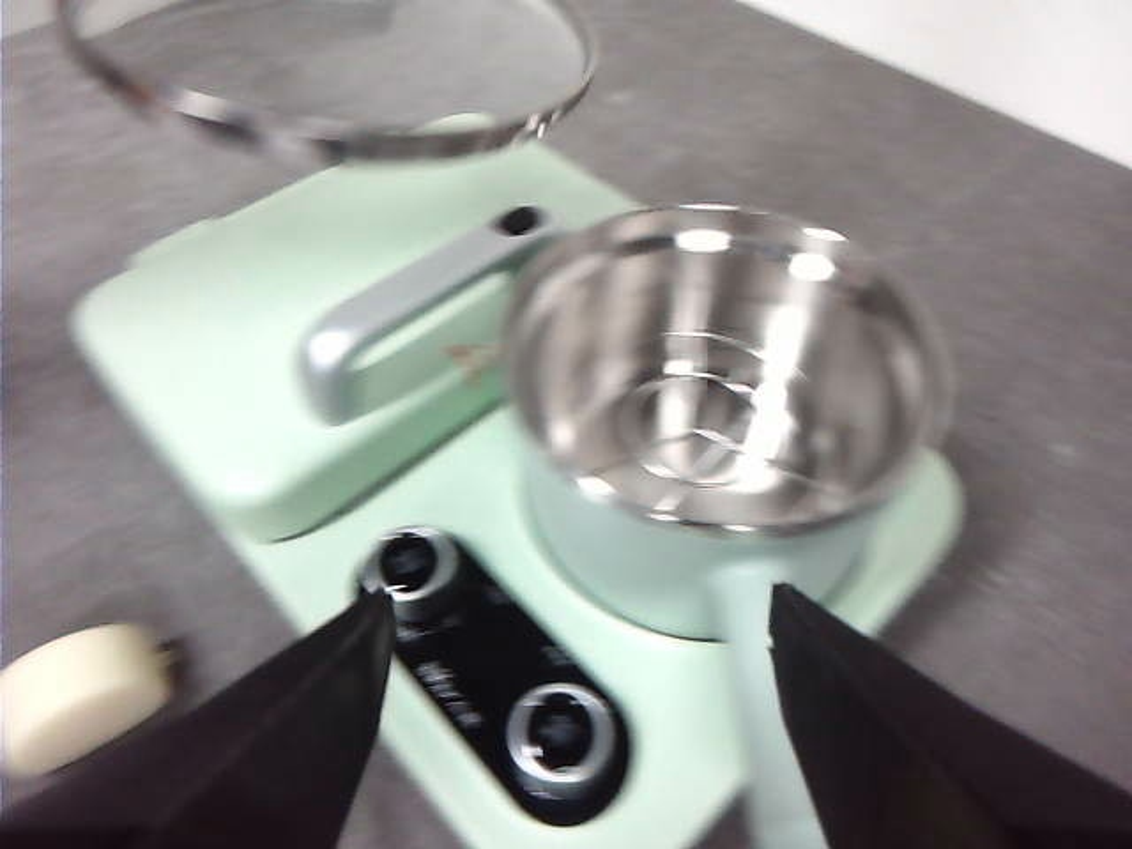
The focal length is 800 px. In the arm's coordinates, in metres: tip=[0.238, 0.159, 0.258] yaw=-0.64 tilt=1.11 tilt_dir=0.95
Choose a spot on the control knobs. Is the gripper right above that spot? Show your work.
Control knobs: pixel (563, 729)
Spot straight below the gripper: below the image
Error right in the image ~ -0.010 m
Error up in the image ~ 0.042 m
Image right, in the arm's axes = (cos(yaw), sin(yaw)) = (cos(-0.64), sin(-0.64)) = (0.802, -0.597)
Image up, in the arm's axes = (-sin(yaw), cos(yaw)) = (0.597, 0.802)
Move = error right * image right + error up * image up = -0.010 * (0.802, -0.597) + 0.042 * (0.597, 0.802) = (0.017, 0.040) m
New position = tip + move = (0.238, 0.159) + (0.017, 0.040) = (0.255, 0.199) m
Distance to move = sqrt(0.017**2 + 0.040**2) = 0.043 m
Lined up (within 0.02 m)? 0.043 >= 0.02, so no
